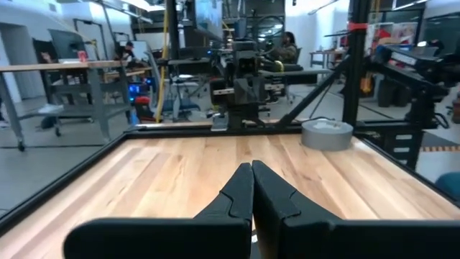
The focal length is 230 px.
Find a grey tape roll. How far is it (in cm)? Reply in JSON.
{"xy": [326, 134], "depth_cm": 61.9}
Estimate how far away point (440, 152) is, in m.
2.082
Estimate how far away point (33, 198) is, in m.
0.439
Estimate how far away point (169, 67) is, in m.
1.154
